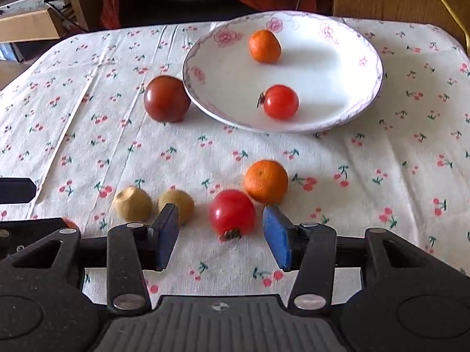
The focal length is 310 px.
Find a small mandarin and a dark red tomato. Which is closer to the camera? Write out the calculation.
Small mandarin: at (264, 45), depth ≈ 29.4 cm
Dark red tomato: at (166, 99), depth ≈ 25.7 cm
Depths: 25.7 < 29.4
Closer to the camera: dark red tomato
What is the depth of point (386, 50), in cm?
30.3
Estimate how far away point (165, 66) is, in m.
0.34
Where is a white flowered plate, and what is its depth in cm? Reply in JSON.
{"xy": [357, 110], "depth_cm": 21.4}
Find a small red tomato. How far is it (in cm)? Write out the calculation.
Pixel: (281, 103)
Edge pixels: (264, 98), (298, 108)
Apparent size = √((298 - 264)² + (108 - 98)²) = 35 px
True size ≈ 2.9 cm
Distance from the camera = focal length × true size / apparent size = 310 × 2.9 / 35 = 25.7 cm
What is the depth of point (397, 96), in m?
0.26
